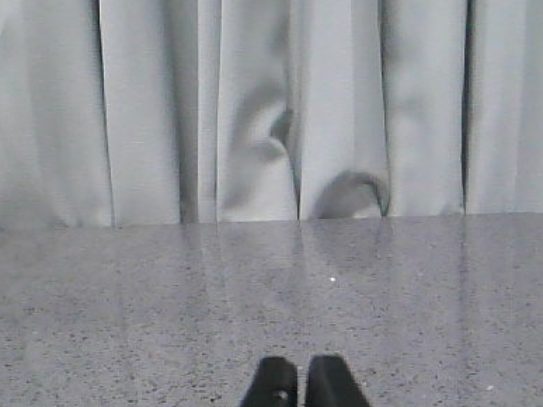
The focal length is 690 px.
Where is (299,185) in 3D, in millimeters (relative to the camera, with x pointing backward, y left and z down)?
(-750, -31, -19)

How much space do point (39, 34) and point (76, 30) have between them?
35 millimetres

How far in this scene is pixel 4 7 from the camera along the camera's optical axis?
2.260ft

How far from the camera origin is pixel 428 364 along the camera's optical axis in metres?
0.39

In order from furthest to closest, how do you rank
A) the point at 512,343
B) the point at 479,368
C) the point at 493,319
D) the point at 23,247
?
the point at 23,247 → the point at 493,319 → the point at 512,343 → the point at 479,368

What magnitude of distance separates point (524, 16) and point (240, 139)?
0.31 meters

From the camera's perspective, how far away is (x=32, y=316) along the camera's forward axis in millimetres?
494

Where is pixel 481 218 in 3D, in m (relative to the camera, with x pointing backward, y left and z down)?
(-0.721, -0.222, 0.016)

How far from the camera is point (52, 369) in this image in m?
0.41

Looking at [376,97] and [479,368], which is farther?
[376,97]

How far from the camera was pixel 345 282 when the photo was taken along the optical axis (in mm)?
534

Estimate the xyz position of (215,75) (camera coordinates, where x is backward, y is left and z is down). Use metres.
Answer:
(-0.712, 0.057, -0.131)

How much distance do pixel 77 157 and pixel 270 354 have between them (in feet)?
1.32

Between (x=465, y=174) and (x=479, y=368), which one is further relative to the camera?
(x=465, y=174)

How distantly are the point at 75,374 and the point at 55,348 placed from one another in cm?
4.4

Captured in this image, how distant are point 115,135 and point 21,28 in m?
0.13

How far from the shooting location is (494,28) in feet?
2.25

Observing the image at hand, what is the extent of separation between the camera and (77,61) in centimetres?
70.5

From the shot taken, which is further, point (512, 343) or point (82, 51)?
point (82, 51)

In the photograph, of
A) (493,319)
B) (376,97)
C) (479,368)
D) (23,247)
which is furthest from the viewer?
(376,97)

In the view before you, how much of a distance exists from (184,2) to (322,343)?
1.387 feet

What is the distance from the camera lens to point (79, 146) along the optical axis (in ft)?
2.39

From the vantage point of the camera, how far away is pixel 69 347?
439 mm
